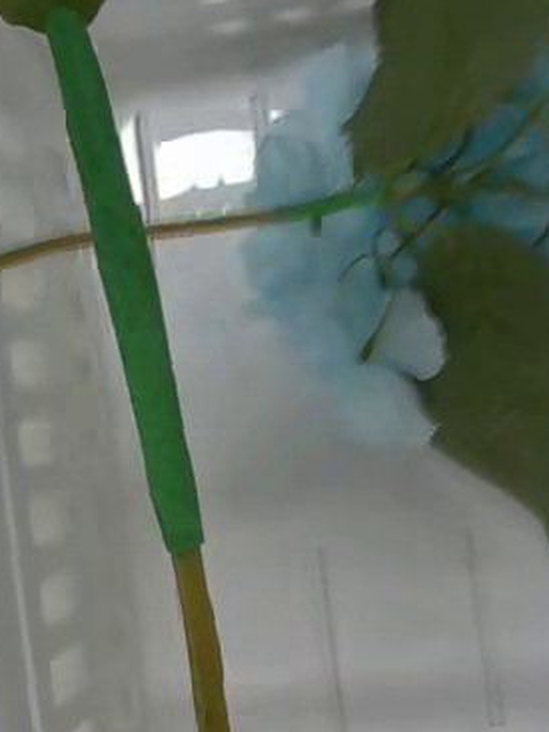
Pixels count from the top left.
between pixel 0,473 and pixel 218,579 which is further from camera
pixel 218,579
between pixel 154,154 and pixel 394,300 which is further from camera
pixel 154,154
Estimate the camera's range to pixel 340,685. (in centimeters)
28.7 centimeters
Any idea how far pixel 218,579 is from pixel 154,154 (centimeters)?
16.5 centimeters
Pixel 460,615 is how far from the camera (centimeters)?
28.6 centimeters
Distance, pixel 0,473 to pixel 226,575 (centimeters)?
10.7 centimeters
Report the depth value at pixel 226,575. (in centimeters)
29.4 centimeters
